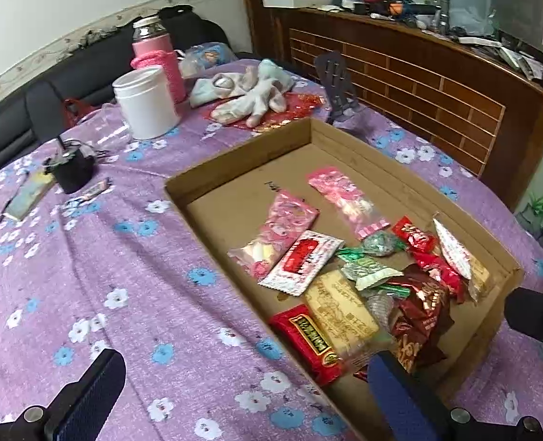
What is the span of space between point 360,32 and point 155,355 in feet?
3.546

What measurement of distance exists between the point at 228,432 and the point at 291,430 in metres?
0.044

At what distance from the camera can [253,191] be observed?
0.321 metres

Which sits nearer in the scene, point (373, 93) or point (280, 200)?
point (280, 200)

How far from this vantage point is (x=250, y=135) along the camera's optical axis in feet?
1.301

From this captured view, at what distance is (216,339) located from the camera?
0.208m

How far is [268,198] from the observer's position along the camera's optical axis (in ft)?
1.020

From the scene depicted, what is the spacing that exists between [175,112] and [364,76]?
2.588ft

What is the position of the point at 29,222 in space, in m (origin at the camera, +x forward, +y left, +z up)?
(0.340, 0.366, 0.014)

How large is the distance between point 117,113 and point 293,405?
1.952 ft

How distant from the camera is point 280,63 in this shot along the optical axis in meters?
1.236

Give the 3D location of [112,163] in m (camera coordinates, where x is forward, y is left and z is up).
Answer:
(0.403, 0.242, 0.096)

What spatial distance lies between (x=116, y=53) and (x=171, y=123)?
3.739 feet

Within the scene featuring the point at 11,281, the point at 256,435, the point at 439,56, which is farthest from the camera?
the point at 439,56

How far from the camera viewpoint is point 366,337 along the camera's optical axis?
0.174 metres

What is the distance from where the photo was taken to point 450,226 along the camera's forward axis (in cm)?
25.5

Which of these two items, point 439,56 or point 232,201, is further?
point 439,56

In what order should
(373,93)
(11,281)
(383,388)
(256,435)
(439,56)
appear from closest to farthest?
(383,388) → (256,435) → (11,281) → (439,56) → (373,93)

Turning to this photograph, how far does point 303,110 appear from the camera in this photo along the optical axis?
1.357 feet

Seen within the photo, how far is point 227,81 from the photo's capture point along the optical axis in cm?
45.9

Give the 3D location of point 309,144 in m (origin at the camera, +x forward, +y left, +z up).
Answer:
(0.381, -0.051, 0.102)

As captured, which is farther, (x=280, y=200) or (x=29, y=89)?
(x=29, y=89)

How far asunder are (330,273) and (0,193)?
63.8 centimetres
